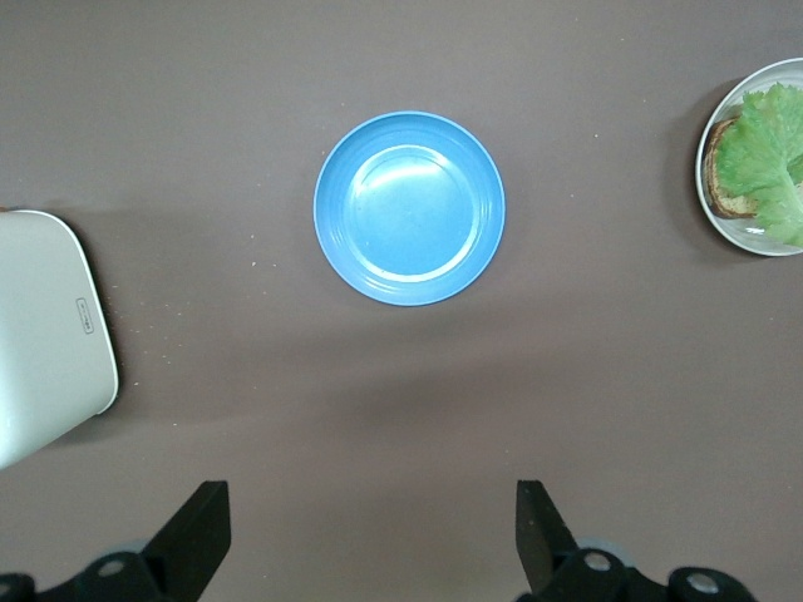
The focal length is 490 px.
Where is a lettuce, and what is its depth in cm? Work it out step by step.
Pixel: (759, 156)
Opposite edges: (759, 92), (759, 223)
Apparent span = 223 - 92 = 131 px
True span: about 12.8 cm
Distance = focal length * true span / apparent span = 490 * 12.8 / 131 = 47.9 cm
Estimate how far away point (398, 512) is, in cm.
59.2
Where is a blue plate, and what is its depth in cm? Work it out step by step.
Pixel: (408, 210)
Opposite edges: (409, 112), (409, 305)
Apparent span = 305 - 112 = 193 px
True span: about 19.8 cm
Distance = focal length * true span / apparent span = 490 * 19.8 / 193 = 50.3 cm
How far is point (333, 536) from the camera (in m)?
0.598
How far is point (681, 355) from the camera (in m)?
0.562
